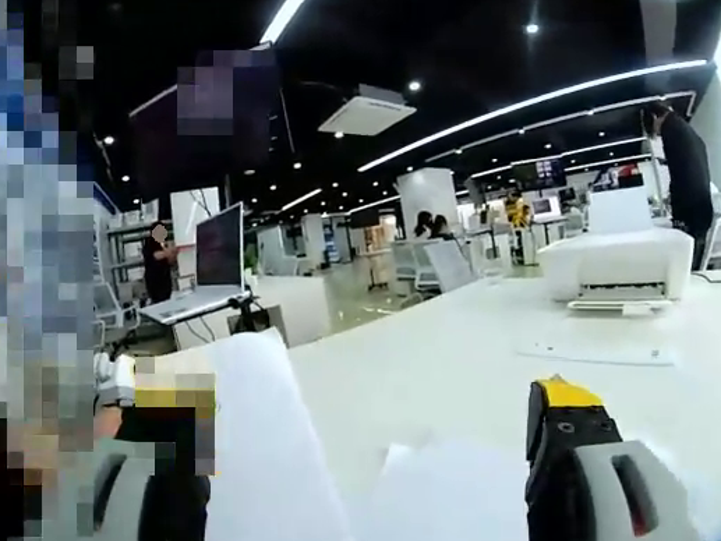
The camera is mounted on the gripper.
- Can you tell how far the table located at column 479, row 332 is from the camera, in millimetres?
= 586
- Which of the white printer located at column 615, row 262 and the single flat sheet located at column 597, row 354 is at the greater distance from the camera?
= white printer
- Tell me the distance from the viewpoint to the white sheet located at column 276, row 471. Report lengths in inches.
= 9.5
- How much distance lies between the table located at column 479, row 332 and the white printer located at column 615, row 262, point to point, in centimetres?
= 38.1
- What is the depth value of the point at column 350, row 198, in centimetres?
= 539.1
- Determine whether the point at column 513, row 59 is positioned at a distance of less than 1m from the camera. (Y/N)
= N
